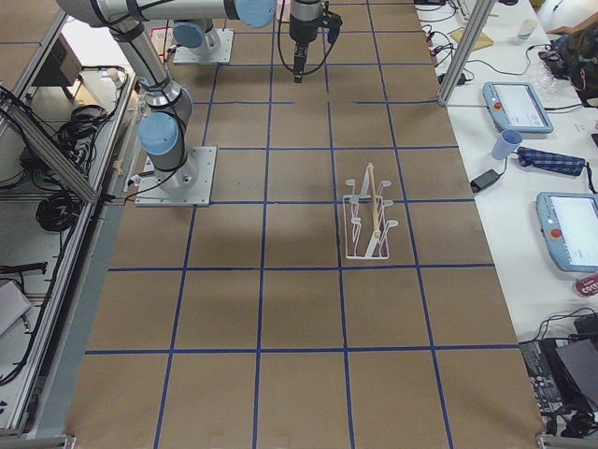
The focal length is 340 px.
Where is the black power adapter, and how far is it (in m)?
(491, 175), 1.301 m
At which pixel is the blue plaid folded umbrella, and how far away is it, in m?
(530, 158), 1.325 m
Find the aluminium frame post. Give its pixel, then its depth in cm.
(479, 19), 109.8 cm
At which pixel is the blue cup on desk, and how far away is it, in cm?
(508, 140), 130.3 cm
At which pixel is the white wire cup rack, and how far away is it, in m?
(365, 225), 1.126 m
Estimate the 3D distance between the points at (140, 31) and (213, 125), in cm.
47.6
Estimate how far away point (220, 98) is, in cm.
143.2
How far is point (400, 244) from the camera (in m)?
1.098
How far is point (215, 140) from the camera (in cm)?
131.0
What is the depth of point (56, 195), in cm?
195.4
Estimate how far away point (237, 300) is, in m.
1.013
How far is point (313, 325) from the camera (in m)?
0.977
